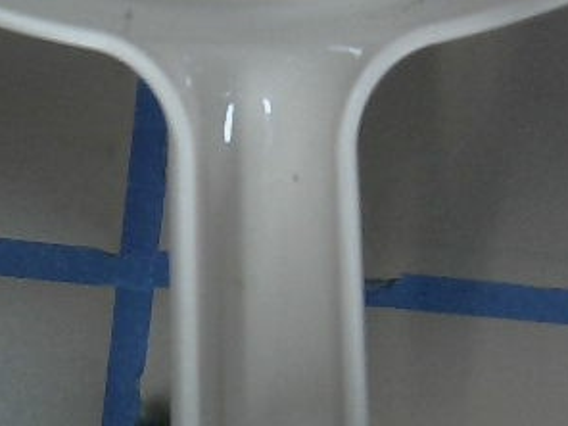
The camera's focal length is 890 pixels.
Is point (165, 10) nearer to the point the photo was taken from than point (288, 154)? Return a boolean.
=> False
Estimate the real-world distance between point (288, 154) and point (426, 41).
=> Measured in 3D, the distance from point (288, 154) to point (426, 41) is 3.4 centimeters.
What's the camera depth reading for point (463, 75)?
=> Relative to the camera, point (463, 75) sits at a depth of 23.6 centimeters.
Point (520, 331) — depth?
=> Seen from the camera, point (520, 331) lies at a depth of 25.0 centimeters.
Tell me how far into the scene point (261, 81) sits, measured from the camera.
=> Point (261, 81) has a depth from the camera of 15.3 centimeters.
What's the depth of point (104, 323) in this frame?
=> Seen from the camera, point (104, 323) lies at a depth of 23.1 centimeters.
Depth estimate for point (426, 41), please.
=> Point (426, 41) appears at a camera distance of 16.0 centimeters.
